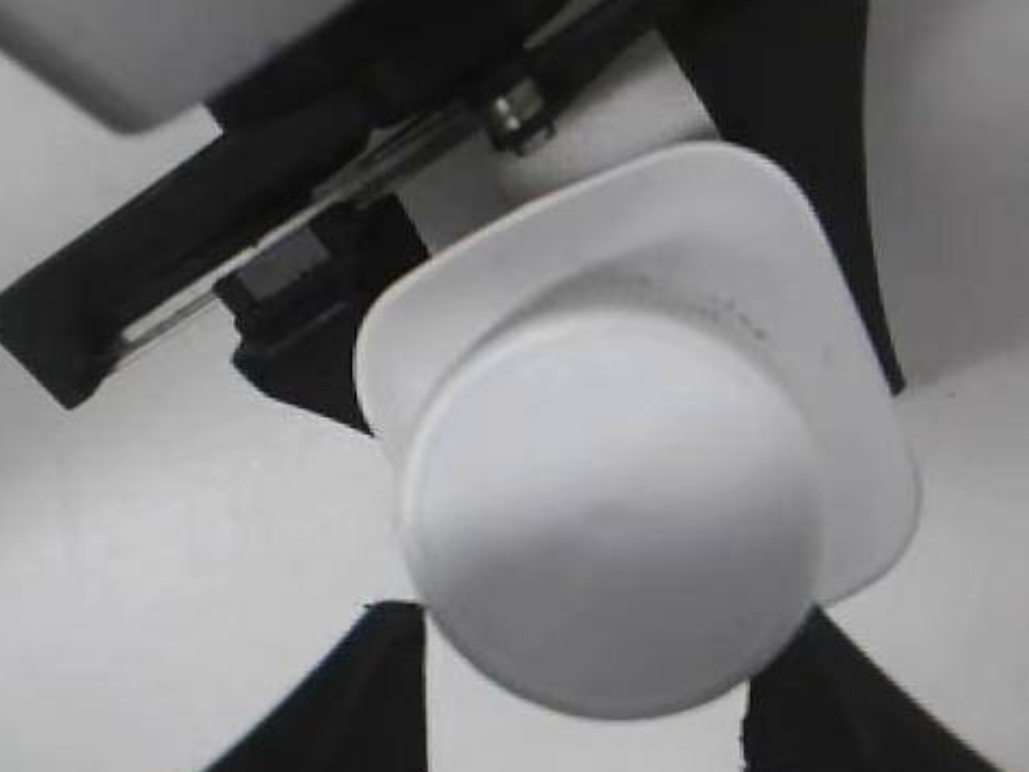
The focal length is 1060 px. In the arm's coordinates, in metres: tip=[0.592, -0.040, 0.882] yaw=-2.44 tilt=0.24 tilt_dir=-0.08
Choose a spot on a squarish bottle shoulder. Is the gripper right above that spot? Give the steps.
Squarish bottle shoulder: at (818, 340)
Spot straight below the gripper: (587, 672)
Offset right in the picture ≈ 0.024 m
Offset up in the picture ≈ 0.037 m
Picture right, in the arm's axes = (cos(yaw), sin(yaw)) = (cos(-2.44), sin(-2.44)) = (-0.764, -0.645)
Picture up, in the arm's axes = (-sin(yaw), cos(yaw)) = (0.645, -0.764)
Move = offset right × picture right + offset up × picture up = 0.024 × (-0.764, -0.645) + 0.037 × (0.645, -0.764) = (0.006, -0.044) m
Target = tip + move = (0.592, -0.040) + (0.006, -0.044) = (0.598, -0.084) m
Distance to move = √(0.006² + (-0.044)²) = 0.044 m
Lined up (within 0.02 m)? 0.044 ≥ 0.02, so no
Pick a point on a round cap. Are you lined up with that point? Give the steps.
Round cap: at (606, 511)
Spot straight below the gripper: (587, 672)
Offset right in the picture ≈ 0.005 m
Offset up in the picture ≈ 0.026 m
Picture right, in the arm's axes = (cos(yaw), sin(yaw)) = (cos(-2.44), sin(-2.44)) = (-0.764, -0.645)
Picture up, in the arm's axes = (-sin(yaw), cos(yaw)) = (0.645, -0.764)
Move = offset right × picture right + offset up × picture up = 0.005 × (-0.764, -0.645) + 0.026 × (0.645, -0.764) = (0.013, -0.023) m
Target = tip + move = (0.592, -0.040) + (0.013, -0.023) = (0.605, -0.063) m
Distance to move = √(0.013² + (-0.023)²) = 0.026 m
Lined up (within 0.02 m)? 0.026 ≥ 0.02, so no
